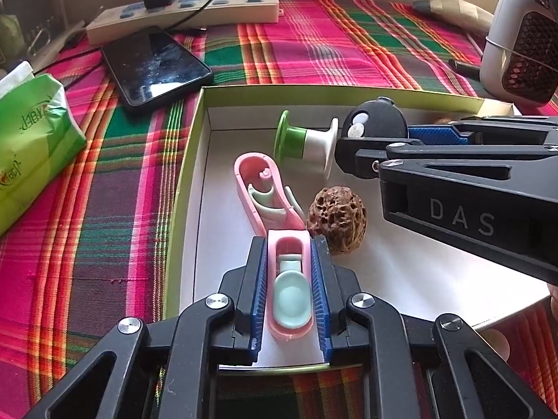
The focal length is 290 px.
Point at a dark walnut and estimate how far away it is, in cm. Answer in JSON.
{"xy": [336, 216], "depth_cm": 12.1}
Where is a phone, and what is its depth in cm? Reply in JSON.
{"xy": [152, 68], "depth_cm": 22.4}
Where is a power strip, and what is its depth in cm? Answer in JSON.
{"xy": [250, 4], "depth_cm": 29.7}
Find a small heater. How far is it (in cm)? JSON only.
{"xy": [521, 57], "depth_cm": 20.5}
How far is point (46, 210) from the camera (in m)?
0.138
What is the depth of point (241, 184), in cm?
13.9
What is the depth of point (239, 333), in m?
0.070
